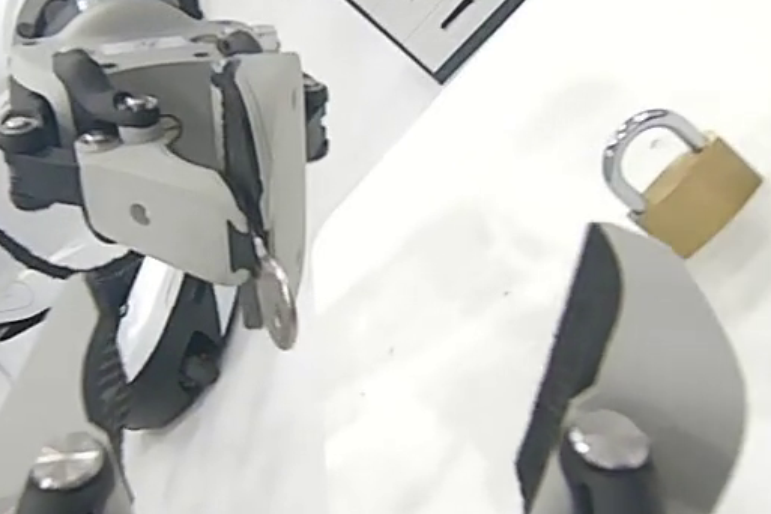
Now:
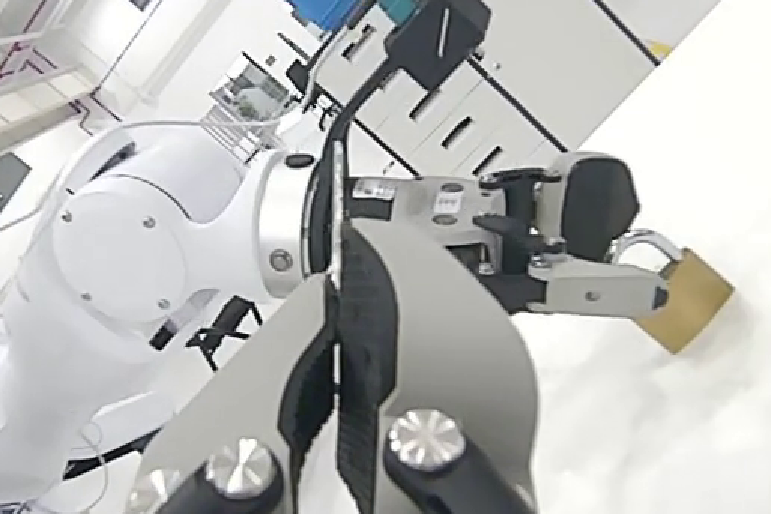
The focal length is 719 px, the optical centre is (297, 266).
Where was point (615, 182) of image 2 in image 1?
moved
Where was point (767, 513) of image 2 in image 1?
out of view
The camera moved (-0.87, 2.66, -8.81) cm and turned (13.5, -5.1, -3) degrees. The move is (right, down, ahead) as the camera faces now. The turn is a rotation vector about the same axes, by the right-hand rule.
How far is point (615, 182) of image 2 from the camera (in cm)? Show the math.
Match in image 1: it moved, so can't triangulate
Depth by eye ≈ 33.4 cm
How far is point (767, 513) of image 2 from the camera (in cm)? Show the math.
Match in image 1: out of view, so can't triangulate
Depth by eye ≈ 25.6 cm
